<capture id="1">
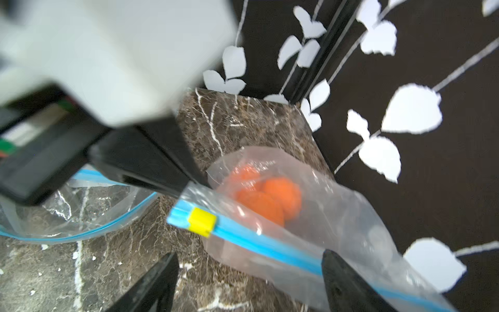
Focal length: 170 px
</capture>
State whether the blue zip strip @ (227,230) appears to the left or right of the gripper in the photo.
Left.
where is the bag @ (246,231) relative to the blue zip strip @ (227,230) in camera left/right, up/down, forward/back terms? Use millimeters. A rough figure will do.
11 mm right, then 2 mm down, then 5 mm forward.
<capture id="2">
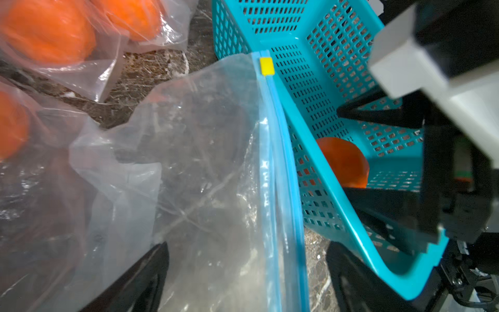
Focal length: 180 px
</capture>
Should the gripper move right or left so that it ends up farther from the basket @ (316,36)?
Left.
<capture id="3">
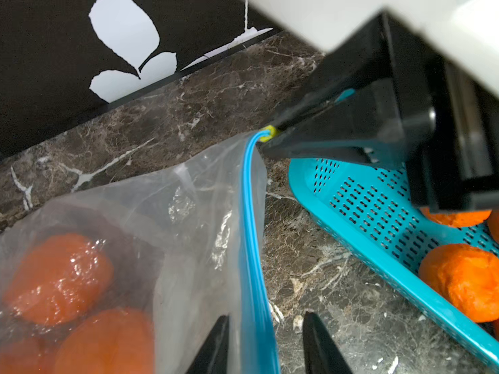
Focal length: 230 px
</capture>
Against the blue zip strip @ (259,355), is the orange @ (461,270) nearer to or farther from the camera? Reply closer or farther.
Farther.
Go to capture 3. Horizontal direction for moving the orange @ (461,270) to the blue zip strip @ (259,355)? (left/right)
Left.
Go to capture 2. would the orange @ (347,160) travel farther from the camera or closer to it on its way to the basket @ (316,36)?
Farther.
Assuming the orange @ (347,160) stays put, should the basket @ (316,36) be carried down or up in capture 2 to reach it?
Down.
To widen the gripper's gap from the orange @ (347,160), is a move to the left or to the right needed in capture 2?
Left.
